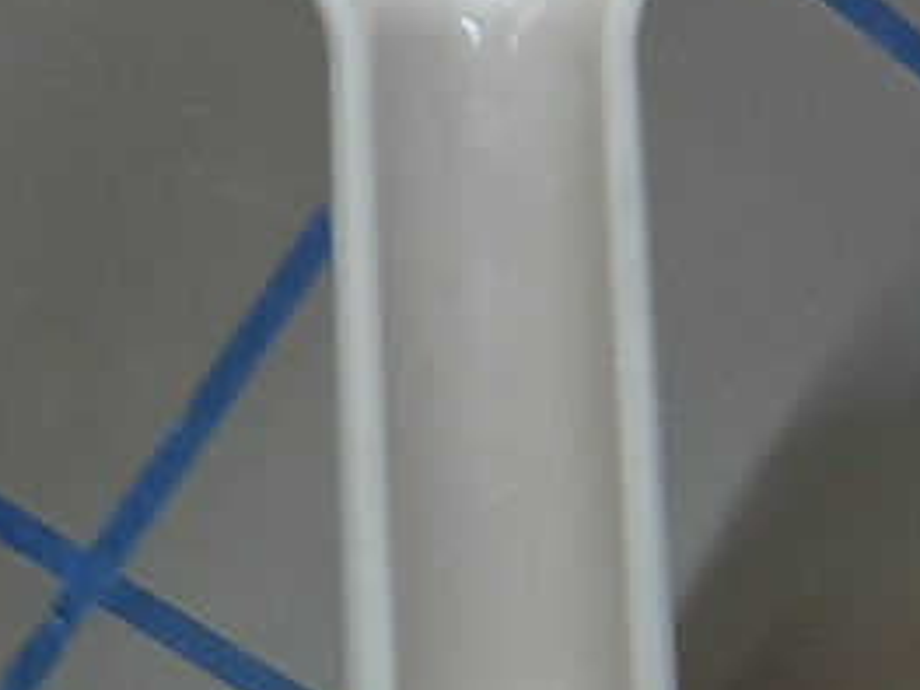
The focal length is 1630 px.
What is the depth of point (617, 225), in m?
0.15
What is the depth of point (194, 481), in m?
0.41
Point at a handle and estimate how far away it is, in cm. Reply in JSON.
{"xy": [505, 534], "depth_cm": 15.5}
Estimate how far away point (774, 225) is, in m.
0.42
